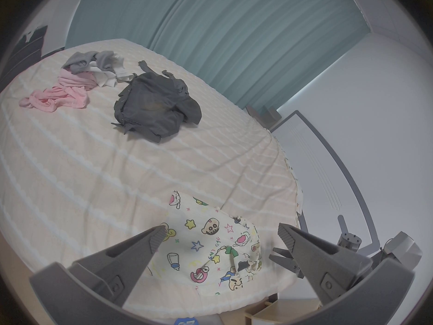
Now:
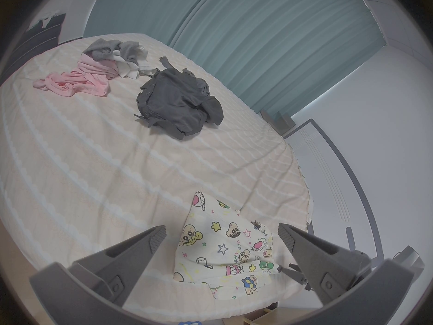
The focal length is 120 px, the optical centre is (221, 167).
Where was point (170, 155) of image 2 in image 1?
[147, 158]
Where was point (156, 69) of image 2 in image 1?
[134, 75]
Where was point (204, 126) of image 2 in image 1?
[183, 127]
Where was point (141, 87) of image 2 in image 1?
[119, 95]
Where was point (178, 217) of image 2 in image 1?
[157, 216]
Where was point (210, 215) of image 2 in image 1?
[184, 213]
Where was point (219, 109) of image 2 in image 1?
[196, 108]
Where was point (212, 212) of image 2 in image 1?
[188, 209]
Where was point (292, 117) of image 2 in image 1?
[278, 110]
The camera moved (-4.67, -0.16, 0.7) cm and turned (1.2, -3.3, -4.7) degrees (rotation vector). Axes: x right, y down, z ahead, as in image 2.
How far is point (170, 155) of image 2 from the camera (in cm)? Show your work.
Same point in image 1: (147, 158)
Lens distortion: too large to triangulate
Depth by eye ≈ 29.7 cm
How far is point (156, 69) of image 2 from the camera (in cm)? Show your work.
Same point in image 1: (134, 75)
Lens distortion: too large to triangulate
Depth by eye ≈ 39.9 cm
